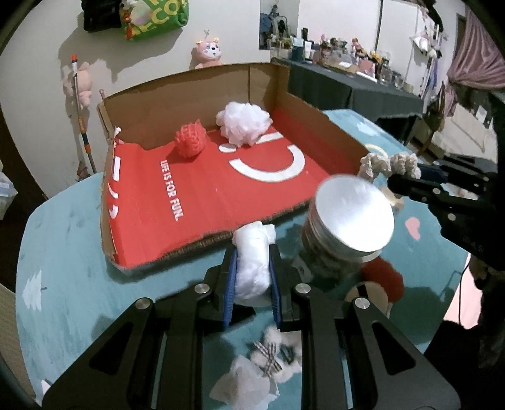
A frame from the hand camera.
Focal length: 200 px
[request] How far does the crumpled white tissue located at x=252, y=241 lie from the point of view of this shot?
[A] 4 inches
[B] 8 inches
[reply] A
